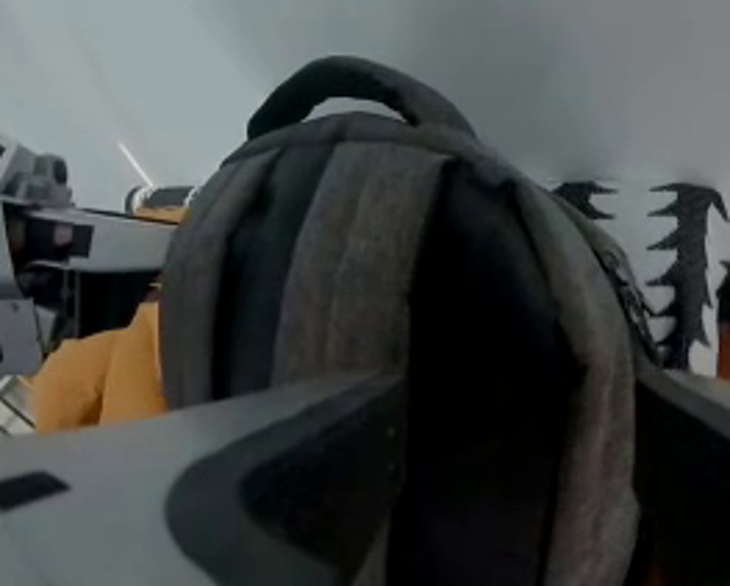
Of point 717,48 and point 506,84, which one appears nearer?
point 717,48

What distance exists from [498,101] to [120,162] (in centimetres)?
125.7

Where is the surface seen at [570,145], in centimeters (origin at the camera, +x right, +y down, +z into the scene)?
(10.6, -7.4, 19.2)

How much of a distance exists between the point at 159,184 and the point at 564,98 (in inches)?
40.30

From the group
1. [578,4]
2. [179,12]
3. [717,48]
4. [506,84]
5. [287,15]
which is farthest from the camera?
[179,12]

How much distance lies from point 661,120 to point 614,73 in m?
0.03

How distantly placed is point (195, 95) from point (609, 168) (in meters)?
0.46

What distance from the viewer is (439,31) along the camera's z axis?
18.7 cm

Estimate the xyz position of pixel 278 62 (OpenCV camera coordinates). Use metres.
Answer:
(-0.076, -0.172, 0.304)

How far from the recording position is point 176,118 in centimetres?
56.5

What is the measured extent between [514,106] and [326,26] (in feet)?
0.45

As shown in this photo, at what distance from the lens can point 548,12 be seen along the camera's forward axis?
141mm

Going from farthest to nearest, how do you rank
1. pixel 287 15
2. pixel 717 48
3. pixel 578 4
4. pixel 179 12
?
pixel 179 12 → pixel 287 15 → pixel 578 4 → pixel 717 48

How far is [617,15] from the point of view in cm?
12.1

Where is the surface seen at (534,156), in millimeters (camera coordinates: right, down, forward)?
(93, -74, 214)

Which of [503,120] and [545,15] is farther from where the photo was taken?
[503,120]

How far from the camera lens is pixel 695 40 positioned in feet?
0.35

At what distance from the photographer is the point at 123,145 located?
3.282ft

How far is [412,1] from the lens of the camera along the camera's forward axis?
183 millimetres

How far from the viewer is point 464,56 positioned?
0.623 feet

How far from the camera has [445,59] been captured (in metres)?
0.20

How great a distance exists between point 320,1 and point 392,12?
0.06m

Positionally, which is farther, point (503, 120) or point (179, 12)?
point (179, 12)
